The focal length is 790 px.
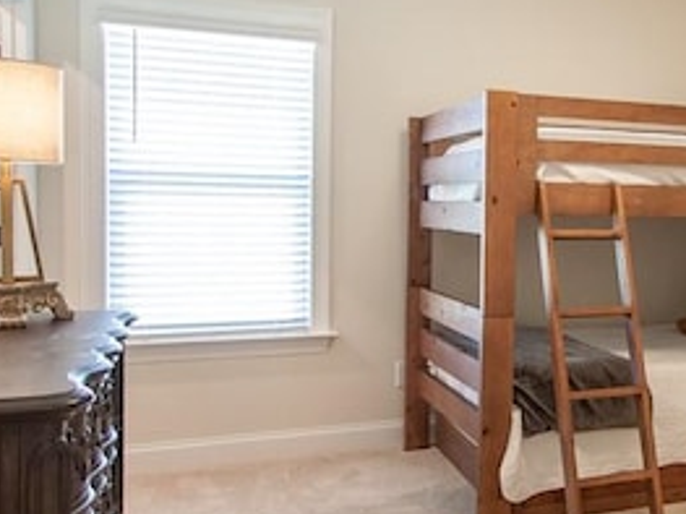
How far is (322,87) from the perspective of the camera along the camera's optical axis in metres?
3.81

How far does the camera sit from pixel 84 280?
146 inches

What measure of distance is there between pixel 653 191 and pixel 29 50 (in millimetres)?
2591

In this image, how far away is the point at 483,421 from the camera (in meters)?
2.86

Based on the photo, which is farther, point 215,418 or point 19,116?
point 215,418

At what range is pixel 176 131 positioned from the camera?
376 centimetres

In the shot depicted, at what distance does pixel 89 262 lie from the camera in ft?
12.2

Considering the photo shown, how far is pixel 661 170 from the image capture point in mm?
2963

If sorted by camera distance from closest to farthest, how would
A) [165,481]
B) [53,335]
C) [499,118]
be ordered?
1. [53,335]
2. [499,118]
3. [165,481]

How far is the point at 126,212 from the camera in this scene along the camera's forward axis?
3.76 metres

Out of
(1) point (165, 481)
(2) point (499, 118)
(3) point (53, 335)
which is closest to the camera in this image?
(3) point (53, 335)

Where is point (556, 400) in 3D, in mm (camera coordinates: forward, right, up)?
(2827, 792, -534)

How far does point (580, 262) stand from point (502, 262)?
1.36 meters

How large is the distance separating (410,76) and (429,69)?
4.1 inches

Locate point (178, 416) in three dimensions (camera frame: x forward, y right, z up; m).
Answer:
(3.82, -0.69, -0.71)

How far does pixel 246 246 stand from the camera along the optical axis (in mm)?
3832

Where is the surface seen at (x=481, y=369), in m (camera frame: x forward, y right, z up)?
(2.89, 0.52, -0.42)

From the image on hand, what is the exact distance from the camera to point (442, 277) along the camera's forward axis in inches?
155

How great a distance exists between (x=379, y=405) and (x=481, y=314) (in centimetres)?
121

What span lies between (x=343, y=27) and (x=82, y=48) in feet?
3.64

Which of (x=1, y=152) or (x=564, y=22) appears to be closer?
(x=1, y=152)

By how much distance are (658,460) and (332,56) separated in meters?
2.34

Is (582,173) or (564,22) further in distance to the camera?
(564,22)
